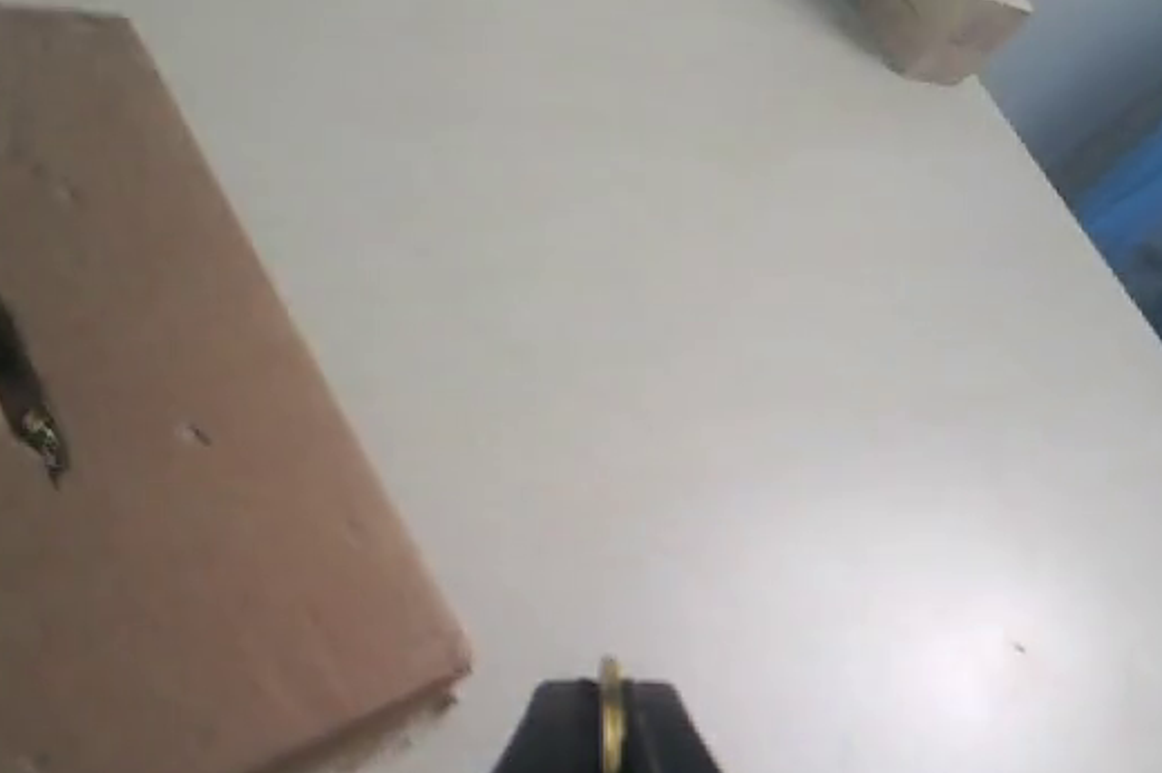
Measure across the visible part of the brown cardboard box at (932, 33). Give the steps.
Physical span ~ 11.0 cm
Edge pixels: (872, 33), (1015, 33)
Apparent span = 1015 - 872 = 143 px
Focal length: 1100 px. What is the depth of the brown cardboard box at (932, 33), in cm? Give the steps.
Distance = focal length * physical span / apparent span = 1100 * 11.0 / 143 = 84.6 cm
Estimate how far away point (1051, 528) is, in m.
0.631
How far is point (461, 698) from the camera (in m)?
0.372
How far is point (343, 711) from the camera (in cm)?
23.4
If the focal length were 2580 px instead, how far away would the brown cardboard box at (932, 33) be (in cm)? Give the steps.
Distance = focal length * physical span / apparent span = 2580 * 11.0 / 143 = 198.5 cm
